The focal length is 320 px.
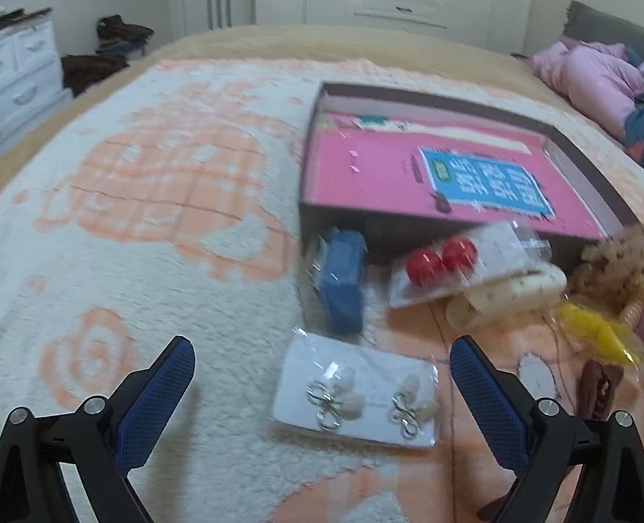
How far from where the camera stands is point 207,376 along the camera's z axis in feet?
0.406

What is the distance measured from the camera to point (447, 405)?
0.391 feet

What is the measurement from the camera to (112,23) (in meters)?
1.319

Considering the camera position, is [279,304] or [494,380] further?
[279,304]

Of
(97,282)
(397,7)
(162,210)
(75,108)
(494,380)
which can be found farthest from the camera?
(397,7)

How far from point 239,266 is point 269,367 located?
64 mm

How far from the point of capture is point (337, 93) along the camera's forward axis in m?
0.311

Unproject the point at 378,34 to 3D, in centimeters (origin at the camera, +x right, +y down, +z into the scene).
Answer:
(23.5, -93.0, 103.3)

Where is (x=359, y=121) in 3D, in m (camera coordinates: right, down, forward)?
(0.041, -0.152, 0.316)

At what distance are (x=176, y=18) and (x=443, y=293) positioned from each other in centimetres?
358.5

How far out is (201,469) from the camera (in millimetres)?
96

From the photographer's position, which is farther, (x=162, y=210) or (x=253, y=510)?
(x=162, y=210)

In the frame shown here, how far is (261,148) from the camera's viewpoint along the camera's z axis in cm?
26.2

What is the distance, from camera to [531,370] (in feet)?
0.423

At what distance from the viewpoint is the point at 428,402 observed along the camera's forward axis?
11.5 cm

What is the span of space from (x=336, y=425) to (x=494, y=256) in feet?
0.328

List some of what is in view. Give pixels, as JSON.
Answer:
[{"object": "shallow brown box", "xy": [591, 168]}]

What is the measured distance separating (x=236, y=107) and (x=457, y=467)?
1.277 ft
